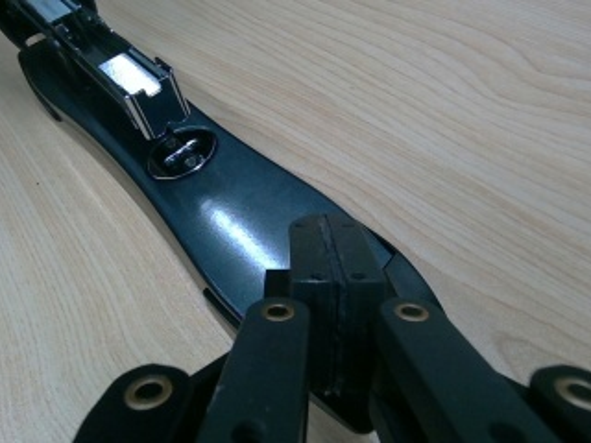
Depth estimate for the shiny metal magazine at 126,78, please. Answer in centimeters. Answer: Approximately 13 cm.
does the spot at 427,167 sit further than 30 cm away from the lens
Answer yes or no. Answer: No.
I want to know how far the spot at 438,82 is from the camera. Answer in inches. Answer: Approximately 7 in.
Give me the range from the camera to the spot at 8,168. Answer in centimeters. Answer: Approximately 18 cm.
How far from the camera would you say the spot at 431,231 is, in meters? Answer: Approximately 0.14 m.
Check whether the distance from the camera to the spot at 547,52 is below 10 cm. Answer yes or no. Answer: No.
